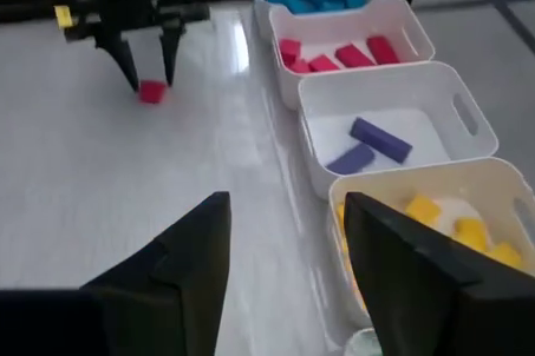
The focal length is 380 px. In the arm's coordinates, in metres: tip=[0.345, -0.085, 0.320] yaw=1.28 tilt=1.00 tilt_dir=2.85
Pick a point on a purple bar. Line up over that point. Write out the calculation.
Purple bar: pixel (397, 149)
Going straight down, the gripper lands: below the image
Gap right in the image ≈ 0.173 m
Gap up in the image ≈ 0.225 m
Image right, in the arm's axes = (cos(yaw), sin(yaw)) = (cos(1.28), sin(1.28)) = (0.287, 0.958)
Image up, in the arm's axes = (-sin(yaw), cos(yaw)) = (-0.958, 0.287)
Move = gap right × image right + gap up × image up = 0.173 × (0.287, 0.958) + 0.225 × (-0.958, 0.287) = (-0.166, 0.230) m
Target = tip + move = (0.345, -0.085) + (-0.166, 0.230) = (0.179, 0.145) m
Length of the move = √((-0.166)² + 0.230²) = 0.284 m
Lined up already (within 0.02 m)? 0.284 ≥ 0.02, so no
